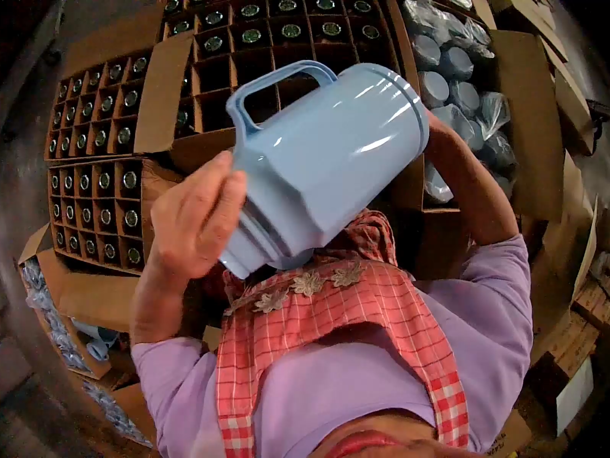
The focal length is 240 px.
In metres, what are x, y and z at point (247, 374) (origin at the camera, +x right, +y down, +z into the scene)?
(-0.052, 0.142, 0.194)

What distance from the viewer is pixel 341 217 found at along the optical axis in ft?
0.651

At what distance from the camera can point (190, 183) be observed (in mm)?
157

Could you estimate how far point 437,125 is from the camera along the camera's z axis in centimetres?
23.2

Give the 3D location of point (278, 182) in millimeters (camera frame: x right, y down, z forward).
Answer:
(-19, -34, 167)

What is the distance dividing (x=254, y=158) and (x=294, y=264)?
0.742 feet

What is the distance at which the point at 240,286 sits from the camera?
0.418 meters

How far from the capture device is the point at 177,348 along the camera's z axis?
0.237 meters

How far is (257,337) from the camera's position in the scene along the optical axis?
0.219m

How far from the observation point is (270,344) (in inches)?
8.31

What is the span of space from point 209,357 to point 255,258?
144 mm

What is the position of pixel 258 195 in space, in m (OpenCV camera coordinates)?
(-0.034, -0.025, 0.169)

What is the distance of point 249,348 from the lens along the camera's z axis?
0.724 ft

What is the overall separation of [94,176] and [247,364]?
0.761 meters

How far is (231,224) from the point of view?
0.163 metres
